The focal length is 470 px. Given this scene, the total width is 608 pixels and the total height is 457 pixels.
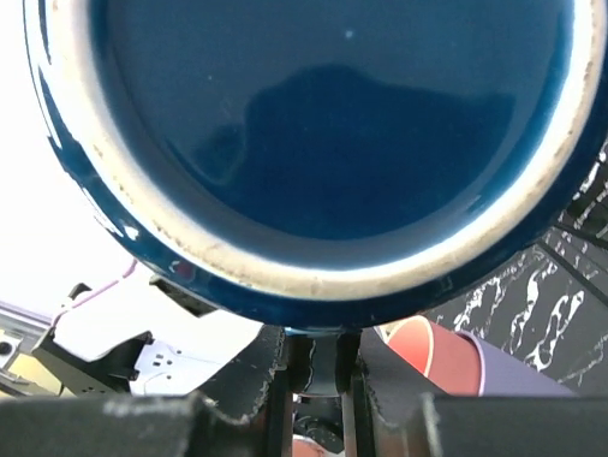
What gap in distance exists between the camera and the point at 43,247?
0.829 meters

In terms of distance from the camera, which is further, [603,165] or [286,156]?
[603,165]

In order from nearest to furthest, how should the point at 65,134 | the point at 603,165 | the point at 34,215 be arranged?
the point at 65,134 < the point at 603,165 < the point at 34,215

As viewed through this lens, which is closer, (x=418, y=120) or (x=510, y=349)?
(x=418, y=120)

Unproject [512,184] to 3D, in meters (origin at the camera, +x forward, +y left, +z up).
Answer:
(0.070, -0.031, 0.007)

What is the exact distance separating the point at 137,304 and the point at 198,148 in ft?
1.320

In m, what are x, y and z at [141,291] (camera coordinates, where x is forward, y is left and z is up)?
(0.432, 0.147, -0.058)

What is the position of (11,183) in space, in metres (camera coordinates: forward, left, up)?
(0.795, 0.481, 0.073)

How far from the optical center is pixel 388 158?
73 millimetres

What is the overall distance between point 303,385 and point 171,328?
403mm

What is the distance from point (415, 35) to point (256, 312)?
0.049m

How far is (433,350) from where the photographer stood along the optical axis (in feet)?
0.950

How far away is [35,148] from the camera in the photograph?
0.779 m

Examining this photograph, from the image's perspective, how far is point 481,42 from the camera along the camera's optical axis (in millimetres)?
70

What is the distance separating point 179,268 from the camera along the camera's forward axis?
2.87 inches

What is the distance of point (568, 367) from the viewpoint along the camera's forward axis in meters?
0.386

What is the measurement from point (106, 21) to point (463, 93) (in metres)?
0.054

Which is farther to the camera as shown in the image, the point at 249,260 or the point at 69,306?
the point at 69,306

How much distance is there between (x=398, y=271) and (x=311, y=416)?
0.508m

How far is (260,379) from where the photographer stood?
0.273ft

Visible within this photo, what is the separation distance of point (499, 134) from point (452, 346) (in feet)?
0.828

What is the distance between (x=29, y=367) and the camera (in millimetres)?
848

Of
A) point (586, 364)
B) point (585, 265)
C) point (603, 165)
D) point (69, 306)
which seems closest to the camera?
point (586, 364)
